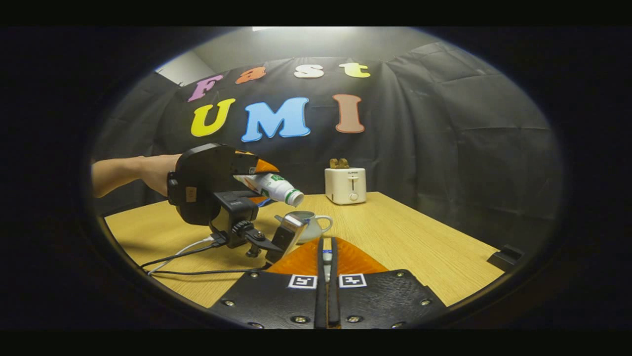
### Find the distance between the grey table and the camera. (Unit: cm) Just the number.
Not in this picture.

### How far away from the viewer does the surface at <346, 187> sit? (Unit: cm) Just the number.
54.0

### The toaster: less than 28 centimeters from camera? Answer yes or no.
No.

